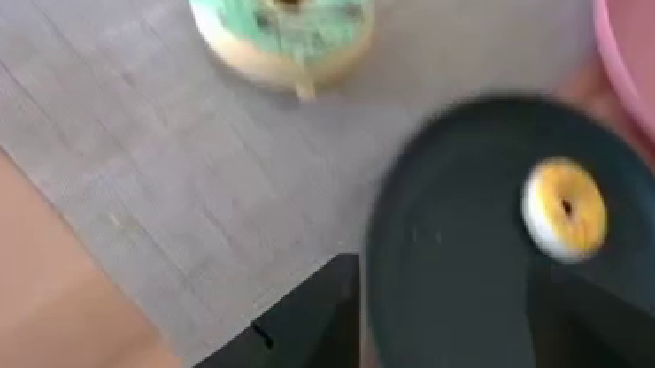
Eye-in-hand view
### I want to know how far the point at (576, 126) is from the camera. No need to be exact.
30 cm.

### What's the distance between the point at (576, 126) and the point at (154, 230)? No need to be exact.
22 cm.

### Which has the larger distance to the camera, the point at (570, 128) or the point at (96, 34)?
The point at (570, 128).

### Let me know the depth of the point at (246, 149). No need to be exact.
26 cm.

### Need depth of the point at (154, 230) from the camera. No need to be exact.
24 cm.

